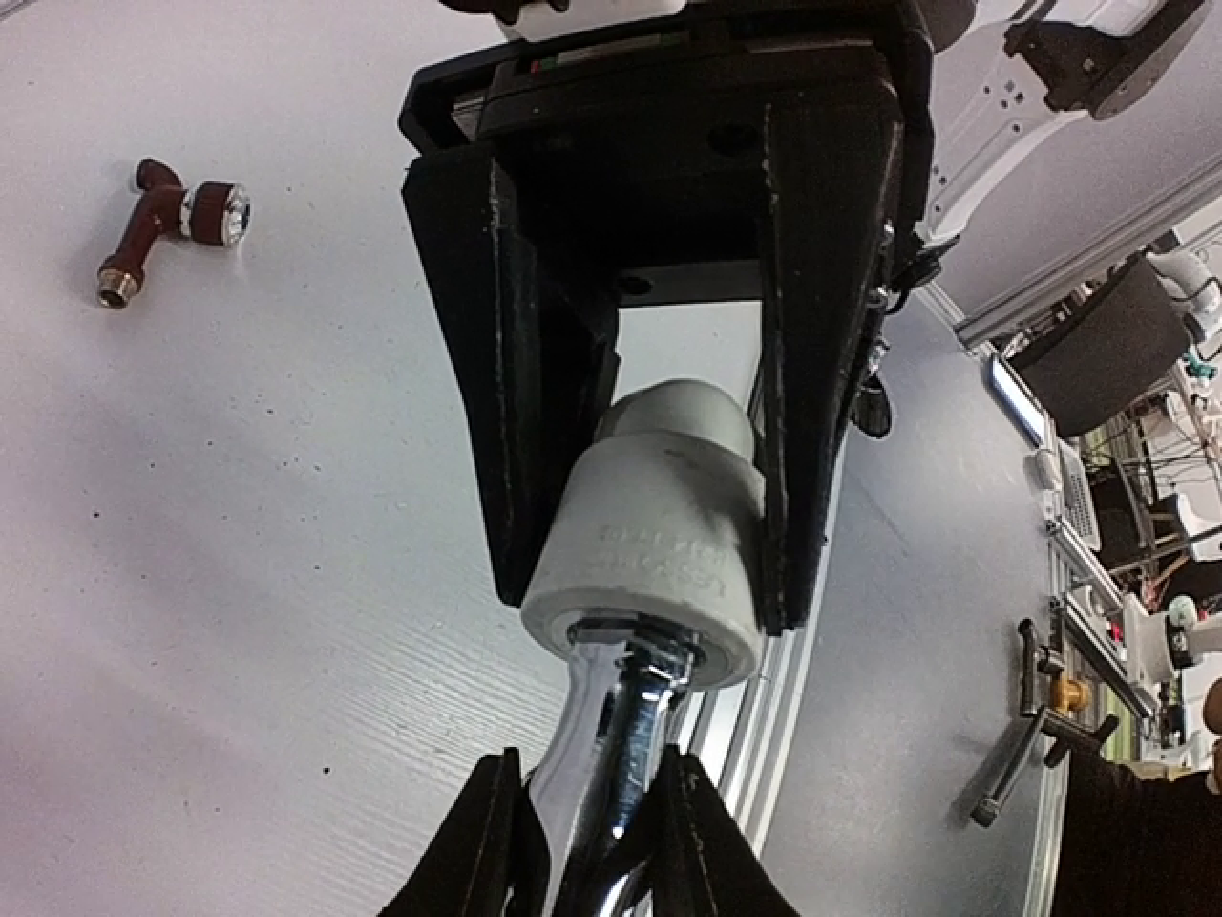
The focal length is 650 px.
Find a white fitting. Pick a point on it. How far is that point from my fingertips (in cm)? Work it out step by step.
Where the fingertips would meet: pixel (596, 776), depth ≈ 9.4 cm
White fitting: pixel (659, 516), depth ≈ 8.7 cm
Forward = object depth - fingertip depth = 8.7 - 9.4 = -0.7 cm
Right of the fingertips ≈ 0.8 cm
Down from the fingertips ≈ -4.2 cm
Distance = √(forward² + right² + down²) = √((-0.7)² + 0.8² + (-4.2)²) = 4.3 cm
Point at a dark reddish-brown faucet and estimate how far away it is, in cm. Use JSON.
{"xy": [210, 214], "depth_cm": 30.5}
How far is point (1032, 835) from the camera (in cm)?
49.3
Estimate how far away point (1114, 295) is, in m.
1.04
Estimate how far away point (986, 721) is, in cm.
51.1
